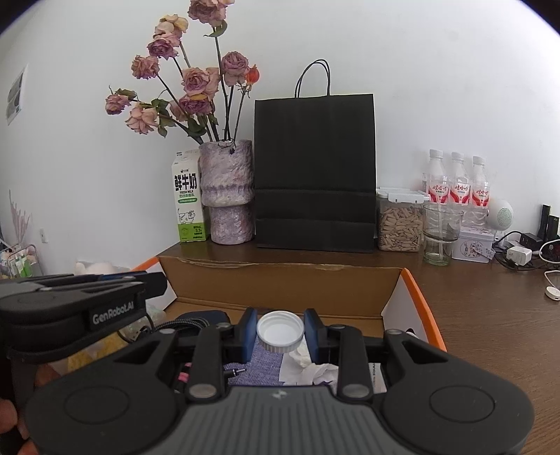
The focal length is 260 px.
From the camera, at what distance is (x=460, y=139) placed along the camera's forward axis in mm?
482

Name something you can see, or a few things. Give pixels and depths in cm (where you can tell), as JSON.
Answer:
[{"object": "white bottle cap", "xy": [280, 331], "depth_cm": 13.0}, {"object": "crumpled white tissue", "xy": [312, 368]}, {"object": "brown wooden table", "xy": [490, 315], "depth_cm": 27.2}, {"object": "purple cloth", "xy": [266, 368], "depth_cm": 22.7}, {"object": "cardboard box", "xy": [284, 284], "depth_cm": 31.4}]

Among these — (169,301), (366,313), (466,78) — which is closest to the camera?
(366,313)

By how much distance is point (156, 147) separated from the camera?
688 mm

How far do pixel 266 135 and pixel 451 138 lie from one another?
0.446 meters

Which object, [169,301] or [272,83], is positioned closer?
[169,301]

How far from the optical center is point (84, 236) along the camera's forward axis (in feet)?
2.975

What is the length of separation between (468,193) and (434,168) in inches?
4.20

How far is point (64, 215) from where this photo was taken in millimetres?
909

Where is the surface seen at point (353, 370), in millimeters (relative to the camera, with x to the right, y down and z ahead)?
(20, 33, 65)

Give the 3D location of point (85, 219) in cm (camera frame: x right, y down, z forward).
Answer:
(-83.2, -14.1, 87.4)

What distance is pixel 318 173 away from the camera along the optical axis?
506 mm

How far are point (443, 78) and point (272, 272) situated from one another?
24.60 inches

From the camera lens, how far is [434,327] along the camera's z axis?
6.68 inches

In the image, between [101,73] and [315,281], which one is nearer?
[315,281]

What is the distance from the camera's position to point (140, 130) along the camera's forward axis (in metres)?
0.447

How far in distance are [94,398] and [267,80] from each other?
69.1cm

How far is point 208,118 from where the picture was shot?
18.60 inches
